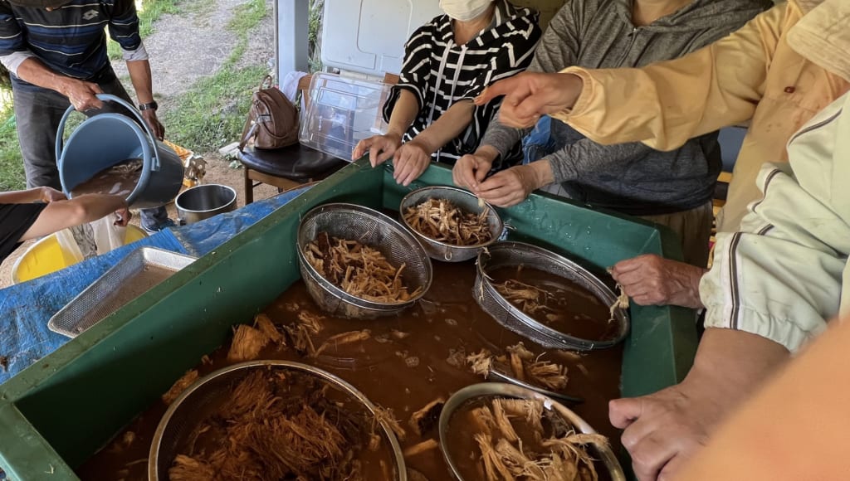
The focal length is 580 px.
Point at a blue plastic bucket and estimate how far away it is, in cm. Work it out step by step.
Position in the image: (116, 149)
Edges: (59, 132), (182, 179)
Size in the image = √((182 - 59)² + (179 - 132)²) = 132 px
True size ≈ 35.3 cm
Distance from the camera = focal length × true size / size in the image = 580 × 35.3 / 132 = 155.1 cm
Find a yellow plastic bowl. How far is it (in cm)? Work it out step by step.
Position in the image: (55, 256)
Edges: (12, 270), (143, 231)
Size in the image = √((143 - 12)² + (270 - 231)²) = 137 px
True size ≈ 33.6 cm
Distance from the camera = focal length × true size / size in the image = 580 × 33.6 / 137 = 142.2 cm
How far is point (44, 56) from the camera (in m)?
1.80
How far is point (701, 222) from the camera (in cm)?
126.6
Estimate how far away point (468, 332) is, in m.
1.05
